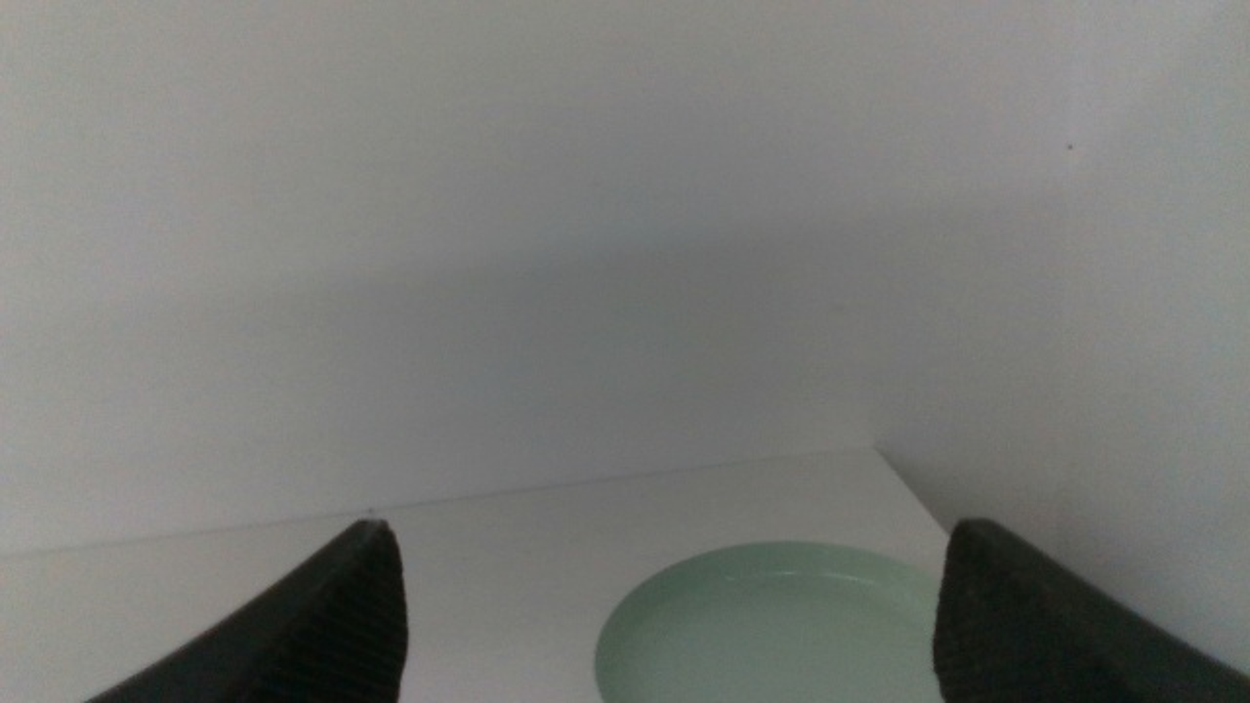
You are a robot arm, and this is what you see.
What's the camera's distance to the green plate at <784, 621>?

roughly 481 mm

